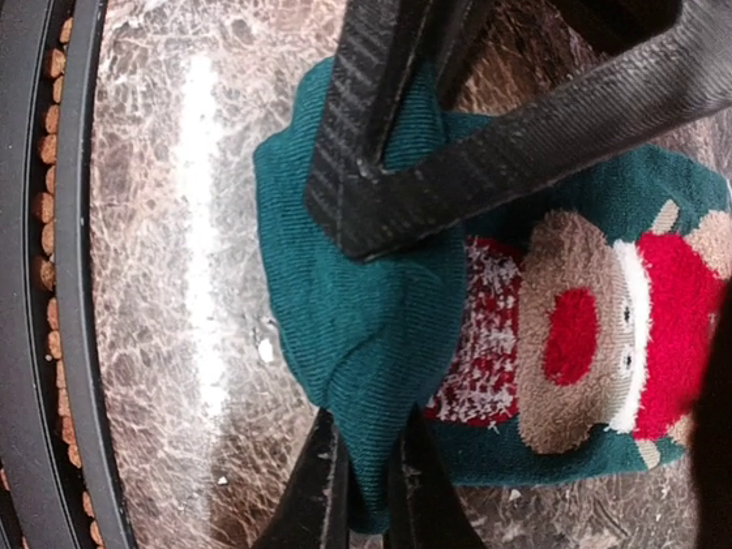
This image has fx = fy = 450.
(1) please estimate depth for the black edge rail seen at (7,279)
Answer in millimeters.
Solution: 89 millimeters
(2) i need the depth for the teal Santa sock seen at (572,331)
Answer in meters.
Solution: 0.093 meters
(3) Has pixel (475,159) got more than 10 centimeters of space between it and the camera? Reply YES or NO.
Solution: NO
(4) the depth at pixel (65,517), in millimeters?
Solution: 91 millimeters
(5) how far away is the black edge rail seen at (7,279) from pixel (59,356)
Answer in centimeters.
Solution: 2.5 centimeters
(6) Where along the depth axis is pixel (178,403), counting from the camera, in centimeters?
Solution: 9.3 centimeters
